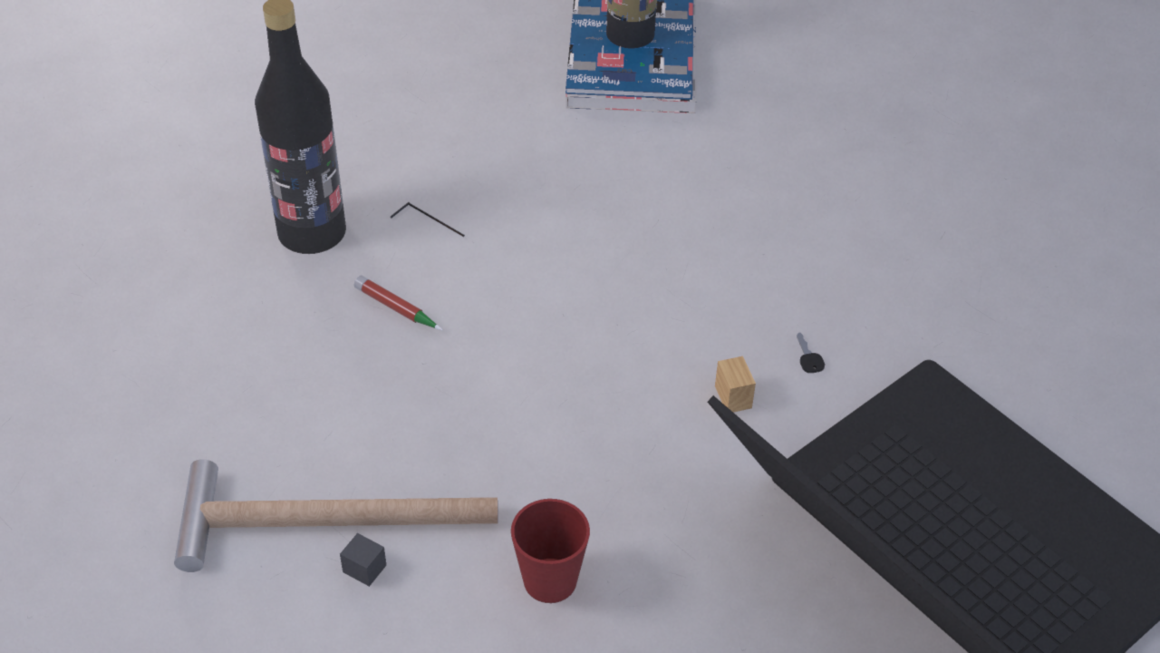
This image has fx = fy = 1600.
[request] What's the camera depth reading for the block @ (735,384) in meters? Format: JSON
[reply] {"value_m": 1.58}
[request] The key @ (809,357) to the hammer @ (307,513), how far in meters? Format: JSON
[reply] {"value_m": 0.54}
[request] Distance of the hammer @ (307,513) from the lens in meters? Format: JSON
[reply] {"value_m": 1.49}
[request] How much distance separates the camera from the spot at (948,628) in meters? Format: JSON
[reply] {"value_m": 1.39}
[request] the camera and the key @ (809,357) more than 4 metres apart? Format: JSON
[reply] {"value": false}
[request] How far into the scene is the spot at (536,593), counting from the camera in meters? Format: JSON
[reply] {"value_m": 1.44}
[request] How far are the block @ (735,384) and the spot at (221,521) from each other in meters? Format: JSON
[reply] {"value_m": 0.51}
